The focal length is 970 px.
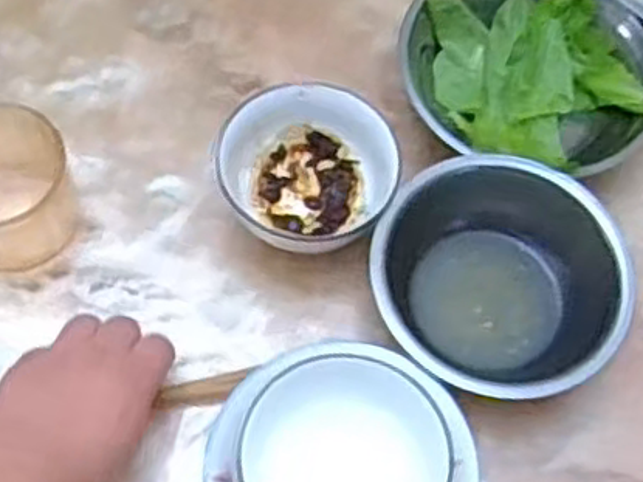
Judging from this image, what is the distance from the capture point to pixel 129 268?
61.3cm

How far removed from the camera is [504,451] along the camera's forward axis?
57.3 cm

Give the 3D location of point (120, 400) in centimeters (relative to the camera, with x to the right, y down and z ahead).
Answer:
(-10.2, 8.0, 48.7)

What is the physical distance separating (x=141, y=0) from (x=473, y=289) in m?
0.317

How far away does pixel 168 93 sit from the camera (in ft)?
2.198

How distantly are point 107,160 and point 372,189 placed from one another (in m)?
0.178

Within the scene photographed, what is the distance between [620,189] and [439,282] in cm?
14.6

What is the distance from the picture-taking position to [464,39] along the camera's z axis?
0.673 metres

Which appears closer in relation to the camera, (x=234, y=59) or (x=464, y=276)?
(x=464, y=276)

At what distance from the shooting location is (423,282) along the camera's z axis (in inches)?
24.01

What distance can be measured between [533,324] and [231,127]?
0.737ft

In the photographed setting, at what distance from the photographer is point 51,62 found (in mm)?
677

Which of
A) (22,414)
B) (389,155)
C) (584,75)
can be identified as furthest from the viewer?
(584,75)

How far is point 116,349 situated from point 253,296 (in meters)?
0.113

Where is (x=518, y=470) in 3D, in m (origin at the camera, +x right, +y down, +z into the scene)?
(0.116, 0.135, 0.568)

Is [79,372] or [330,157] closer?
[79,372]

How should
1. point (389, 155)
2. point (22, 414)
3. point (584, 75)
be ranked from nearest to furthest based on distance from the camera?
point (22, 414) < point (389, 155) < point (584, 75)

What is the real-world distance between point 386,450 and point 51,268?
0.245 metres

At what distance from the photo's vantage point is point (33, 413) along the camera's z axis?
1.527 feet

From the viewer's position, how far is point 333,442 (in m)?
0.510

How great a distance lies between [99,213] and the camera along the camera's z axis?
626mm

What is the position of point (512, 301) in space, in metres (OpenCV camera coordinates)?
(0.121, 0.038, 0.612)

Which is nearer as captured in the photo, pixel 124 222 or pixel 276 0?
pixel 124 222
